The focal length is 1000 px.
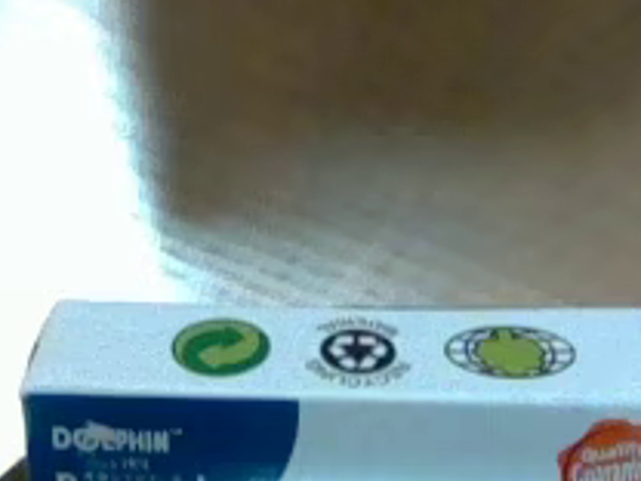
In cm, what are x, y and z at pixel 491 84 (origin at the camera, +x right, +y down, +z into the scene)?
(2.1, -1.9, 11.9)

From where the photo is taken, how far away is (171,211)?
12.7 cm

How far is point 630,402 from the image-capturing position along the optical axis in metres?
0.076

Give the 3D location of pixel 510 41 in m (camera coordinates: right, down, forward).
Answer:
(0.023, -0.024, 0.117)

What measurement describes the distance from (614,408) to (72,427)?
4.0 cm

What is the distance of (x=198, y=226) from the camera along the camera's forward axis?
0.128 meters

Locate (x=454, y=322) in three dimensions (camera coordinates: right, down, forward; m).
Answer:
(0.011, 0.007, 0.084)

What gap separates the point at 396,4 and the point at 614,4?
2.6 cm

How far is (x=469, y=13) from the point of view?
0.378ft

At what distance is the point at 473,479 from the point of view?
7.8 centimetres

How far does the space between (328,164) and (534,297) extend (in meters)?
0.033

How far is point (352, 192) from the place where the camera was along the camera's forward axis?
0.412ft

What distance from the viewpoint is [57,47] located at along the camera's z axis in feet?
0.383

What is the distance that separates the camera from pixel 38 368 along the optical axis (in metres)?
0.077

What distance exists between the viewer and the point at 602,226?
0.420 ft
